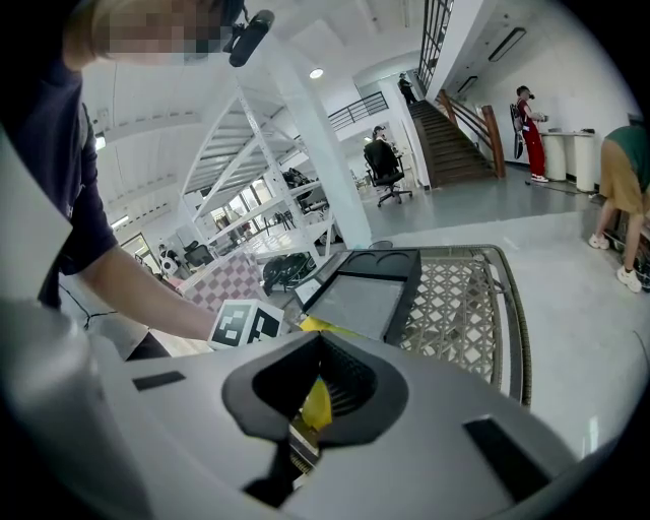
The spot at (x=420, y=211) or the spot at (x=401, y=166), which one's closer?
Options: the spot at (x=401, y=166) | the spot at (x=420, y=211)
the spot at (x=420, y=211)
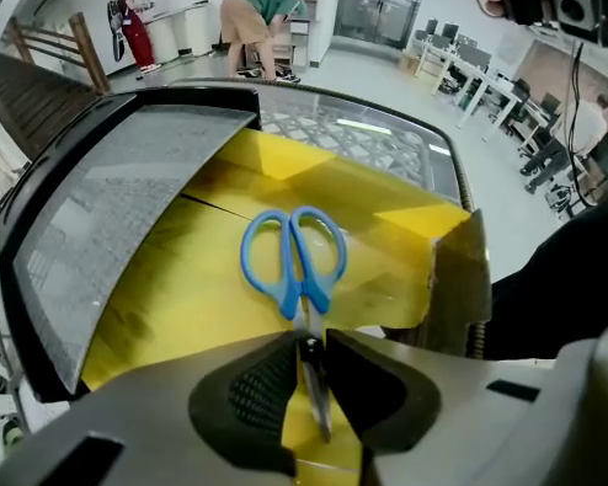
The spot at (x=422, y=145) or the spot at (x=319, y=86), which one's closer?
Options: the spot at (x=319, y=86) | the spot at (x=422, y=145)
the spot at (x=422, y=145)
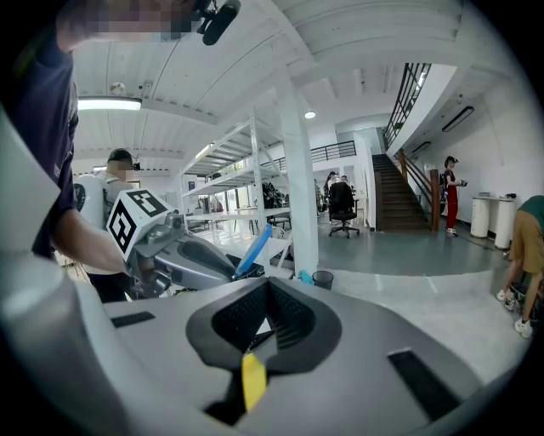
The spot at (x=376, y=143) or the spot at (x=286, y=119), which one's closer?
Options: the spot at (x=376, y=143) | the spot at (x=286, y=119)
the spot at (x=286, y=119)
